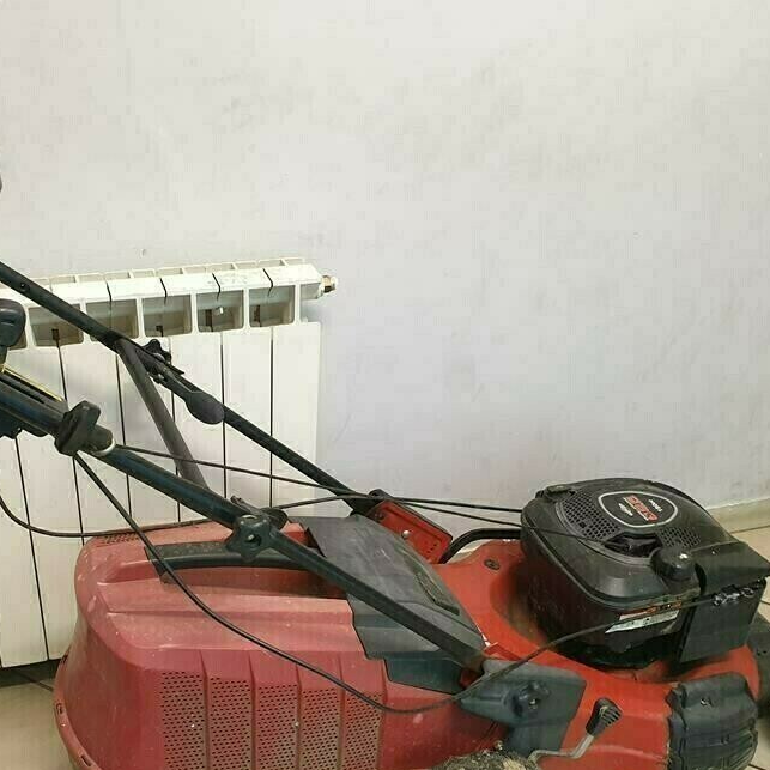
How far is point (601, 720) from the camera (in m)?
1.309
